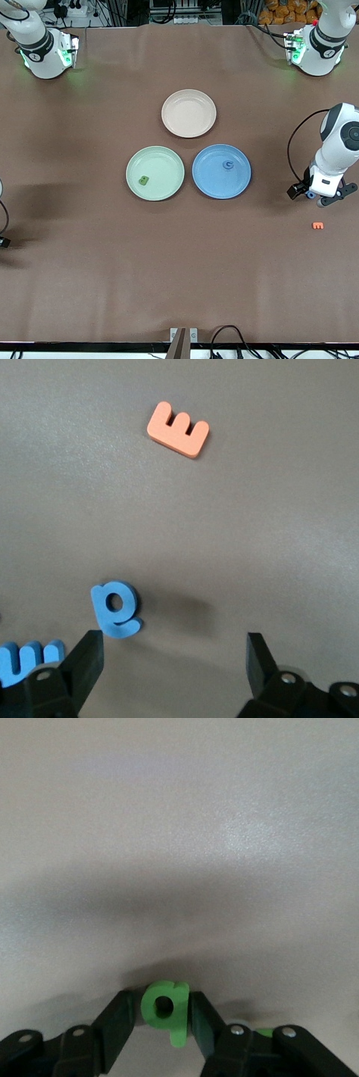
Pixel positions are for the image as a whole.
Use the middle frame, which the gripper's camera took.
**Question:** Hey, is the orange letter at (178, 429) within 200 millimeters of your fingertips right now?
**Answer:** Yep.

